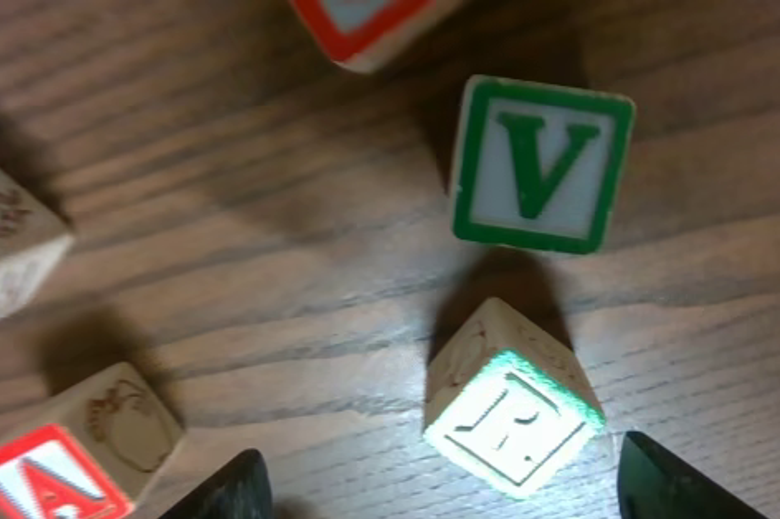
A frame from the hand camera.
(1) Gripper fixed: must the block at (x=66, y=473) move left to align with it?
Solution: nope
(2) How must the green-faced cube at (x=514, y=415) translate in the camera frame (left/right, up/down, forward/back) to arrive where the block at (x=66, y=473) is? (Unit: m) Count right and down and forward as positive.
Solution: -0.103, 0.016, 0.010
